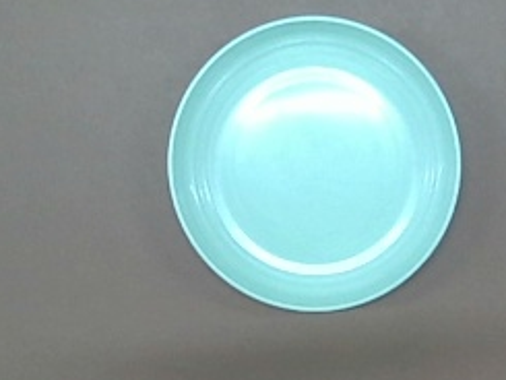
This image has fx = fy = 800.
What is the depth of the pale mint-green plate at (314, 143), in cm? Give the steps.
Actual size ≈ 19.6 cm
Edge pixels: (313, 17), (313, 310)
Size in the image = 310 − 17 = 293 px
Distance = focal length × actual size / size in the image = 800 × 19.6 / 293 = 53.5 cm
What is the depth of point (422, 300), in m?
0.575
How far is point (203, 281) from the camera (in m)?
0.573
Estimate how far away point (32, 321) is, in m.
0.578
